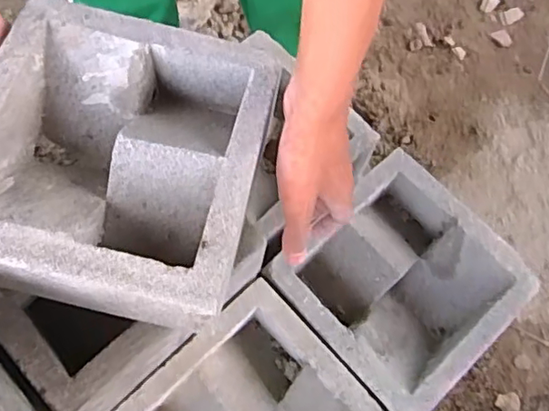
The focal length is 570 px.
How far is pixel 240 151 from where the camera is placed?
1.269ft

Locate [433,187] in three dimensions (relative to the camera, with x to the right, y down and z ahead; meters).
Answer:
(0.162, -0.019, 0.581)

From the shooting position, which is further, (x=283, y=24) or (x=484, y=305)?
(x=283, y=24)

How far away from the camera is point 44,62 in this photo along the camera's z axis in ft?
1.371

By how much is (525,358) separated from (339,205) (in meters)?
0.628

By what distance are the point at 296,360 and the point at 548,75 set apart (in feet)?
2.685

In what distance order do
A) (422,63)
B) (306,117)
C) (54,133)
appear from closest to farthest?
1. (306,117)
2. (54,133)
3. (422,63)

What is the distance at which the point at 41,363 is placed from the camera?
416mm

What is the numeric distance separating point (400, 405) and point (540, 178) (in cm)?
64.0

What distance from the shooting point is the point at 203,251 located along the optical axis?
1.177 ft

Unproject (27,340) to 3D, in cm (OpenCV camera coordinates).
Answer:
(-18.0, 9.8, 42.0)

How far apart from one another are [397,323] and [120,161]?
1.085 ft

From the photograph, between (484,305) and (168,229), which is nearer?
(168,229)

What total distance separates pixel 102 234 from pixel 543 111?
2.971ft

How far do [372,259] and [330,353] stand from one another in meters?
0.101

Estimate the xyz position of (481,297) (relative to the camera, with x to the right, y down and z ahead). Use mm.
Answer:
(204, 90, 569)

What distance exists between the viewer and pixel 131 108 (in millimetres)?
425

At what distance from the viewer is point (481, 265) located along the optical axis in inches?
22.26

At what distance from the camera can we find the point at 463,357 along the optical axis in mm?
531

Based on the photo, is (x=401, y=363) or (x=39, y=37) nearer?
(x=39, y=37)

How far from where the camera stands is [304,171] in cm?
39.0

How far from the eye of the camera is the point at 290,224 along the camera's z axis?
0.412 m

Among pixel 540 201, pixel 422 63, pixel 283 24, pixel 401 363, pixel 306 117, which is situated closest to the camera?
pixel 306 117
